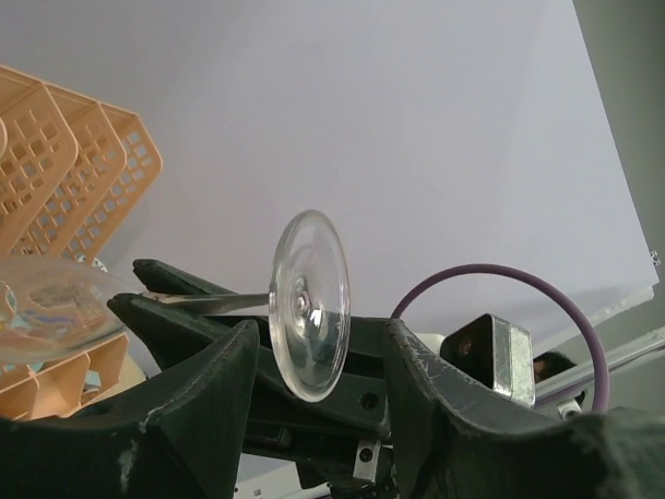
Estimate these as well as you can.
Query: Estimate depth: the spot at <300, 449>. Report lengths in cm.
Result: 20 centimetres
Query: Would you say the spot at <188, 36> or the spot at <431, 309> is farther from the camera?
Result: The spot at <431, 309>
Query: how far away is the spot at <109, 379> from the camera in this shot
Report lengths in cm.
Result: 63 centimetres
